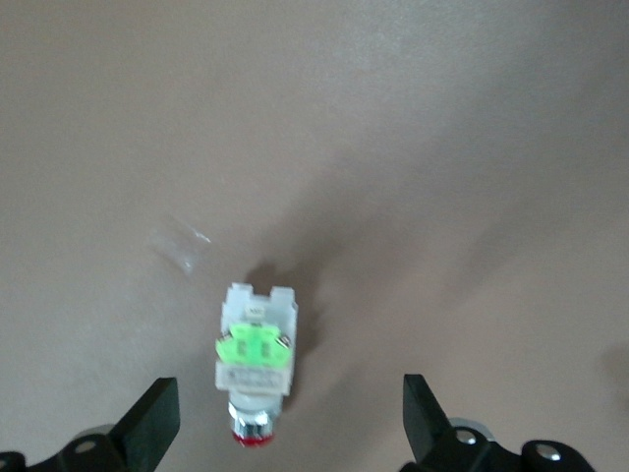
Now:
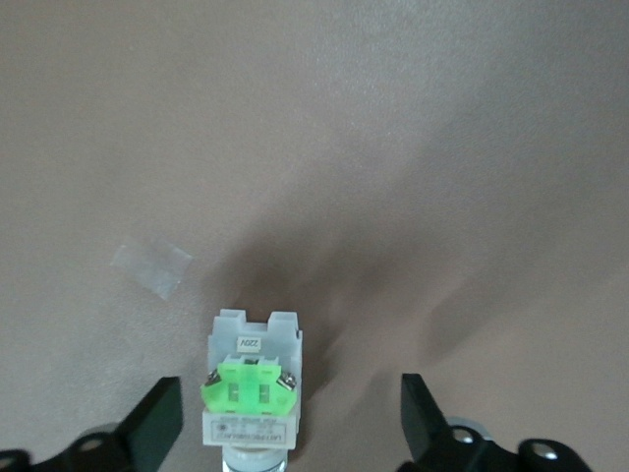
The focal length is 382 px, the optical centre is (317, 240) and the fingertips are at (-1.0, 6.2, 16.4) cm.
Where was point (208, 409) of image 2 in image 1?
[221, 360]
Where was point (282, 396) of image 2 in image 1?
[280, 353]
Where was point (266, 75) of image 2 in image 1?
[278, 98]
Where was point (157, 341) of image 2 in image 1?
[179, 307]
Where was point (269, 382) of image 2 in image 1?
[270, 341]
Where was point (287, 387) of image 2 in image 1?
[284, 345]
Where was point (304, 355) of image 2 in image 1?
[298, 324]
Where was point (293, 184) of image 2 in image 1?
[295, 186]
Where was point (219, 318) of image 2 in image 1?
[231, 290]
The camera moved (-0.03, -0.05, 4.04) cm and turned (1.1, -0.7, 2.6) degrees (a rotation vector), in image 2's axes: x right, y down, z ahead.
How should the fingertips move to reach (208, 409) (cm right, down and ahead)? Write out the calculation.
Match in image 1: (221, 360)
Lens distortion: small
Corrected for the turn = (221, 360) rotated by (-1.1, 0.7, -2.6) degrees = (231, 372)
Disparity in y = 372 - 409 = -37 px
Pixels from centre = 372 - 240 = 132 px
Depth = (focal length * move down - pixels from centre * move ahead) / disparity = (382 * (-0.05) - 132 * 4.04) / (-37) = (-19.1 - 533.28) / (-37) = -552.38 / (-37) = 14.9 cm
Right of the camera = (x - centre x) * depth / focal length = (208 - 317) * 14.9 / 382 = -4.3 cm
Down from the camera = (y - centre y) * depth / focal length = (409 - 240) * 14.9 / 382 = 6.6 cm
Offset = (right, down, depth) - fingertips = (-4.3, 6.6, 14.9) - (-1.0, 6.2, 16.4) = (-3.3, 0.4, -1.5) cm
Between the fingers? maybe
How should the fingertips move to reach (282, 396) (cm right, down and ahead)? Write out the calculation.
Match in image 1: (280, 353)
Lens distortion: small
Corrected for the turn = (280, 353) rotated by (-1.1, 0.7, -2.6) degrees = (290, 362)
Disparity in y = 362 - 396 = -34 px
Pixels from centre = 362 - 240 = 122 px
Depth = (focal length * move down - pixels from centre * move ahead) / disparity = (382 * (-0.05) - 122 * 4.04) / (-34) = (-19.1 - 492.88) / (-34) = -511.98 / (-34) = 15.1 cm
Right of the camera = (x - centre x) * depth / focal length = (282 - 317) * 15.1 / 382 = -1.4 cm
Down from the camera = (y - centre y) * depth / focal length = (396 - 240) * 15.1 / 382 = 6.2 cm
Offset = (right, down, depth) - fingertips = (-1.4, 6.2, 15.1) - (-1.0, 6.2, 16.4) = (-0.4, 0.0, -1.3) cm
Between the fingers? yes
